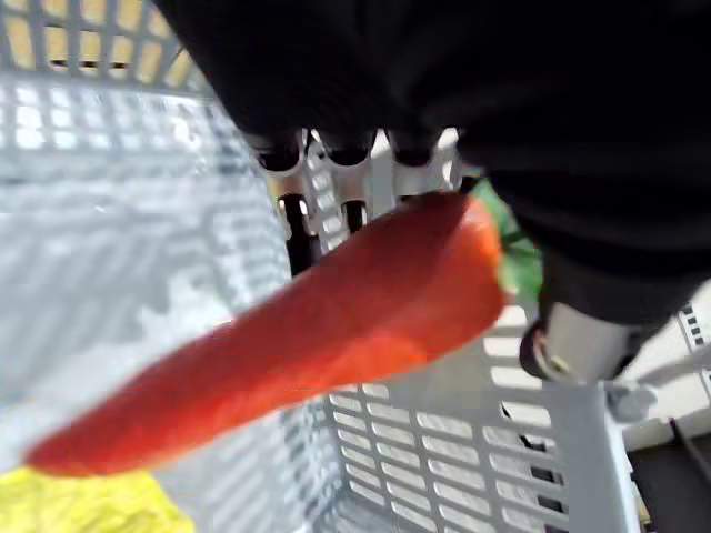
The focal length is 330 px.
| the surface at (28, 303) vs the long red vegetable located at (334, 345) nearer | long red vegetable located at (334, 345) |
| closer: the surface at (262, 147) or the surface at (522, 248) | surface at (262, 147) |
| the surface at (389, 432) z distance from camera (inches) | 9.6 |
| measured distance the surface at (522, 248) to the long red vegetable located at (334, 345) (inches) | 3.5 |
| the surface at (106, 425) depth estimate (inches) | 4.8 |
